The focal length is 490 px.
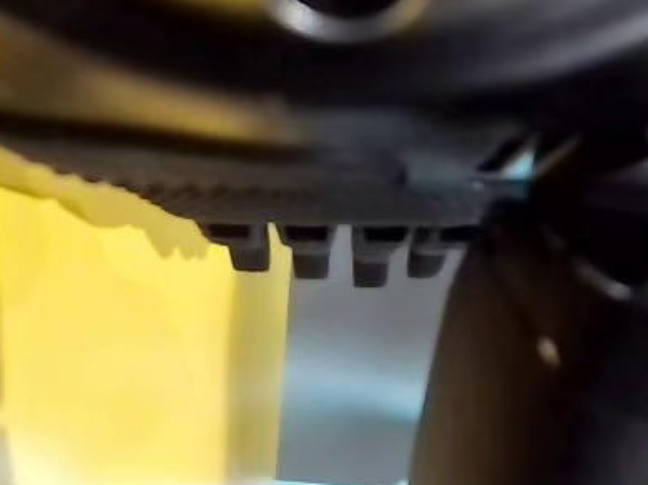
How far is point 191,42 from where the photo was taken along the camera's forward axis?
0.147 feet

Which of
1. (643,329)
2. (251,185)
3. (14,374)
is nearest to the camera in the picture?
(643,329)

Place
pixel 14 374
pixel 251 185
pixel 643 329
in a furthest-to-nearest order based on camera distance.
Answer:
pixel 14 374 > pixel 251 185 > pixel 643 329

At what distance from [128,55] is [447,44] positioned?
0.085 feet

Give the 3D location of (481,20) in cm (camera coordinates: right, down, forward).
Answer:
(1.2, -1.7, 4.2)

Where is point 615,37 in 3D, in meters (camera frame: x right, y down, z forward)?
(0.023, -0.016, 0.042)

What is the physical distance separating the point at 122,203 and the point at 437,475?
6.09 inches

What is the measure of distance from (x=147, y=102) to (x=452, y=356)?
4.2 centimetres

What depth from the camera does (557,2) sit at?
0.04 m

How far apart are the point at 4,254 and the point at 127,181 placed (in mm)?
85

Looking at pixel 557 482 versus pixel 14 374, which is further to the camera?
pixel 14 374

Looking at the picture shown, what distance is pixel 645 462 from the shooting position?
0.04 meters

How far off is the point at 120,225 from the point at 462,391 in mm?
156

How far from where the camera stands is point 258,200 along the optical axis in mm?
70

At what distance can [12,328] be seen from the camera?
13.2 centimetres

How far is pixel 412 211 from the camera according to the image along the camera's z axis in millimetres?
69

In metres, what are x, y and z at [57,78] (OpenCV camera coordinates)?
(-0.023, -0.014, 0.047)

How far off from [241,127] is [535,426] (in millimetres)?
38

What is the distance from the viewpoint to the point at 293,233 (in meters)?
0.10

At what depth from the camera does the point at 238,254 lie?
0.13 m

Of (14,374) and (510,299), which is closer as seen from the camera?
(510,299)

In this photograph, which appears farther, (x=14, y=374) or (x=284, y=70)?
(x=14, y=374)

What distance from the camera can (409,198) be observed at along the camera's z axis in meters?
0.06
